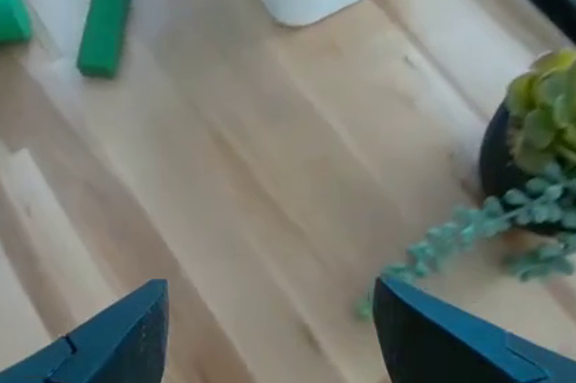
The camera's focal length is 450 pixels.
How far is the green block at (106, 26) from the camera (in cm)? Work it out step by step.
True size ≈ 2.7 cm
Edges: (86, 22), (124, 30)
Size in the image = √((124 - 86)² + (30 - 22)²) = 39 px
Depth = focal length · true size / size in the image = 450 · 2.7 / 39 = 31.2 cm
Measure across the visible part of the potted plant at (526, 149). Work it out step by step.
True size ≈ 11.7 cm
Edges: (526, 72), (526, 279)
Size in the image = 279 - 72 = 207 px
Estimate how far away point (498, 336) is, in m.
0.074
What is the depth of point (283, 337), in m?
0.272
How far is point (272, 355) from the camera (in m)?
0.269
